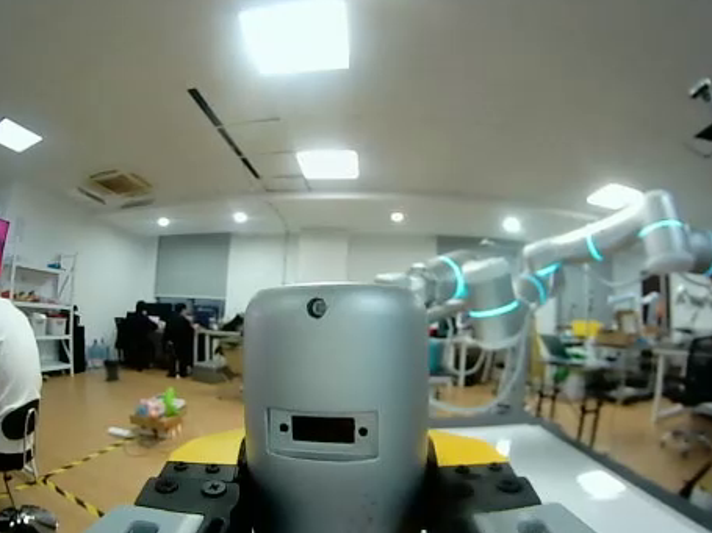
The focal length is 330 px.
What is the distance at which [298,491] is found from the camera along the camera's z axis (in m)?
0.07

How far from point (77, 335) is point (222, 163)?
10.932 ft

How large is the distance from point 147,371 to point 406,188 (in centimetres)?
475.5

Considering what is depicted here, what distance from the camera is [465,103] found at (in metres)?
2.27

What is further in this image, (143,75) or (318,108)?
(318,108)

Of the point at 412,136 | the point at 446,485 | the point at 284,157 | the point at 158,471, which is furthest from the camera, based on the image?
the point at 284,157

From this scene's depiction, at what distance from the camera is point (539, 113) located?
2.20 m

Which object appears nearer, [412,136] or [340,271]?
[412,136]

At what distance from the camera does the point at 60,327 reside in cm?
315.7

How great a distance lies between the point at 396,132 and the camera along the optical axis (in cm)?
277.4

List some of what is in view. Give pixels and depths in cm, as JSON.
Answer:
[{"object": "probe", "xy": [337, 438], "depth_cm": 7.0}]

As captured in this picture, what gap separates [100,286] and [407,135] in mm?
5028

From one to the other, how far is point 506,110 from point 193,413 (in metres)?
3.94

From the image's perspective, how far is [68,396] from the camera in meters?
2.37

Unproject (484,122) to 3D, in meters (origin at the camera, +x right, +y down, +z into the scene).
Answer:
(1.089, -1.237, 2.487)

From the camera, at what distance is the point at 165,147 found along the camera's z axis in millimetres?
2757

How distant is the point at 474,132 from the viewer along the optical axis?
8.699 feet

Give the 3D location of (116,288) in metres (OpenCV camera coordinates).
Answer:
(-4.090, 0.298, 4.603)
